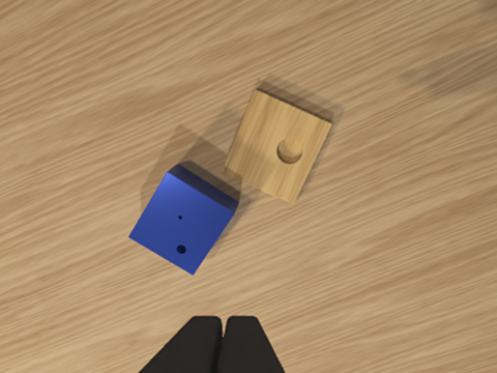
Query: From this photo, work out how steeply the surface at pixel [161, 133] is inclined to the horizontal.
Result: 0°.
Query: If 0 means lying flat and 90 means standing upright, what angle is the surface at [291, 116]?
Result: 0°.
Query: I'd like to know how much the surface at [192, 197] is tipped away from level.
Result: 0°.
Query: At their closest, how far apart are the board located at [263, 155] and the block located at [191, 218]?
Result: 2 cm.
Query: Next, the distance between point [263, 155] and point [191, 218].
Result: 9 cm.
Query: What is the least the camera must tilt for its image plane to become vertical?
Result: 73°.
